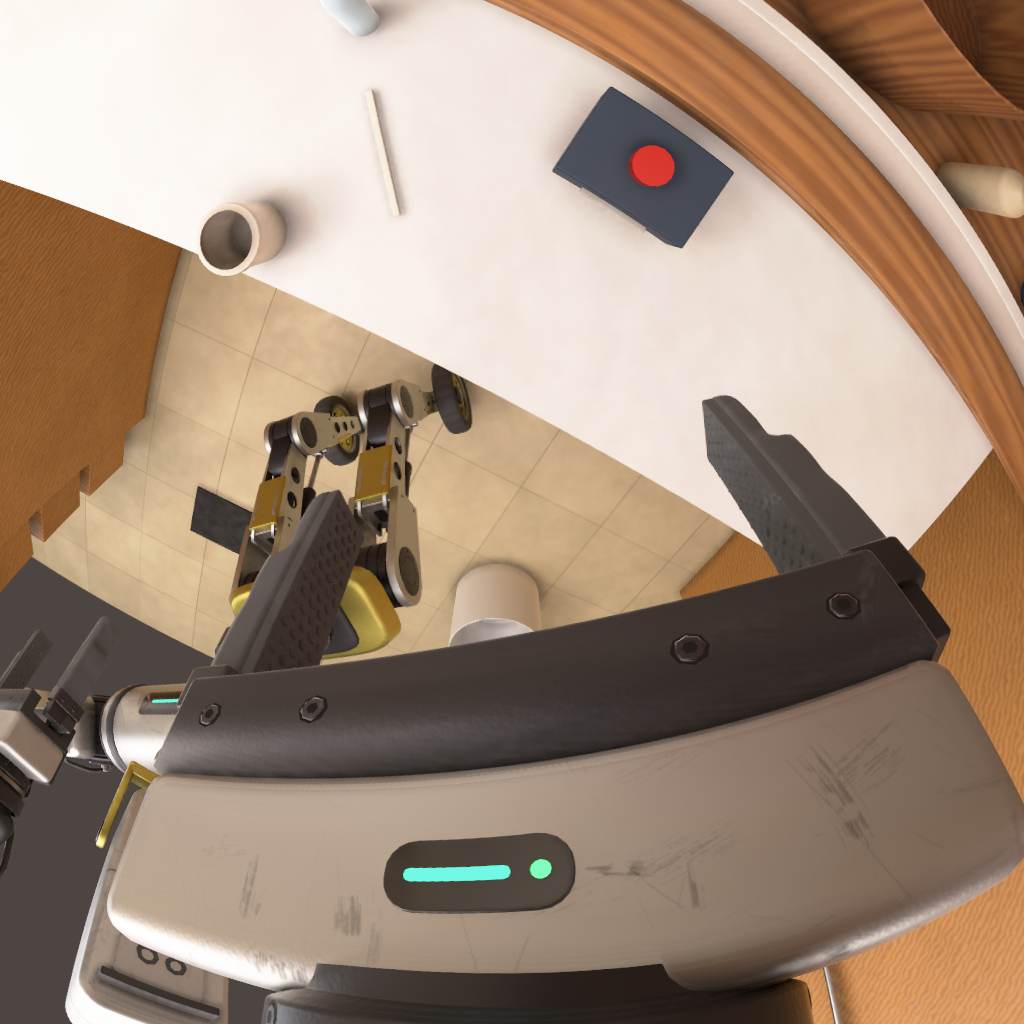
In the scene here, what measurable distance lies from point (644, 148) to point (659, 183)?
1.27 inches

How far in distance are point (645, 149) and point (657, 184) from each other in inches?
1.24

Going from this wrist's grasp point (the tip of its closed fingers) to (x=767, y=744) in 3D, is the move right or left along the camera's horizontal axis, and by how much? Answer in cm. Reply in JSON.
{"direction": "right", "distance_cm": 2.3}

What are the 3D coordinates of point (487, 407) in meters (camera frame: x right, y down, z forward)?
(-0.074, -0.314, 1.534)

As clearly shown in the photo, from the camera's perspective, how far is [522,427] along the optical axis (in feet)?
5.153

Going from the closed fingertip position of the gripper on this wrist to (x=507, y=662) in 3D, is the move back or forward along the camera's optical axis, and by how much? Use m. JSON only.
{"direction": "back", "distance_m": 0.088}

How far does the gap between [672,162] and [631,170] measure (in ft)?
0.115

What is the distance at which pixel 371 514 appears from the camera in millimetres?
893

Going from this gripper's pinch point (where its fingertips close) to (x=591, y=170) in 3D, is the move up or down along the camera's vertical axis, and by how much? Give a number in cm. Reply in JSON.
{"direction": "up", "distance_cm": 27.0}

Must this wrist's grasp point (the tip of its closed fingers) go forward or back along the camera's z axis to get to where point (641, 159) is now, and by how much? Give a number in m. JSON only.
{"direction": "forward", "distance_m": 0.189}

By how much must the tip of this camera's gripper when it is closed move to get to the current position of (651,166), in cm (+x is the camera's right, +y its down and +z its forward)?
(11.0, -26.7, 19.2)

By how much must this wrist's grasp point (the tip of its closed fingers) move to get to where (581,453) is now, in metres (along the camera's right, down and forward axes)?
(0.217, -0.173, 1.468)

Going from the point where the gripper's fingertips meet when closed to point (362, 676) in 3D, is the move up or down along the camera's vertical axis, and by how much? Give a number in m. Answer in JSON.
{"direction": "down", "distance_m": 0.035}

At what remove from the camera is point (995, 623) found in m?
0.770

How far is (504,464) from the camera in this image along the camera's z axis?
1.642 m

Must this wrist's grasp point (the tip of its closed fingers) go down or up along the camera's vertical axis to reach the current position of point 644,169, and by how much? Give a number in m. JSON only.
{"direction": "up", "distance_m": 0.264}

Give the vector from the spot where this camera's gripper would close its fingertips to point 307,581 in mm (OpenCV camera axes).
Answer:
(-55, 30, -27)

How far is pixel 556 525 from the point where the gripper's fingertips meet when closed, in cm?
162.9

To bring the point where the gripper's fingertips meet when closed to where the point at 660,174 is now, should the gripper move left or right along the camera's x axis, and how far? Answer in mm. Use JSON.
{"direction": "right", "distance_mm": 118}

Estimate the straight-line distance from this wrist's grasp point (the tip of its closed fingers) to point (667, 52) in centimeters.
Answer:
40.9
